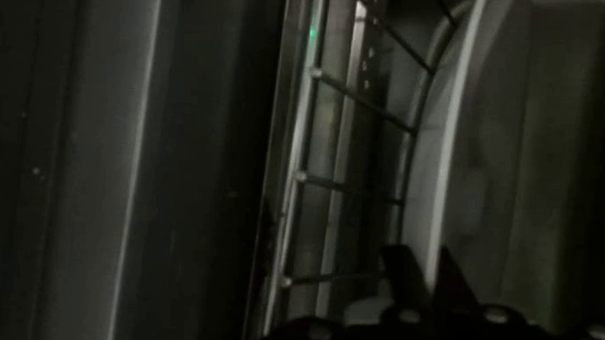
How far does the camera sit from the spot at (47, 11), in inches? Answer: ~5.9 inches
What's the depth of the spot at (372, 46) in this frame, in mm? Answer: ~260 millimeters
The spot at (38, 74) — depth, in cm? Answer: ~14.9 centimeters
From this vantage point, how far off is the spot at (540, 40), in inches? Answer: ~12.7 inches
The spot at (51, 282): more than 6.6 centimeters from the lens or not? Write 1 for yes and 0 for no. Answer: 1
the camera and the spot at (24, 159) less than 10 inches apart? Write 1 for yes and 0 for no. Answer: 1
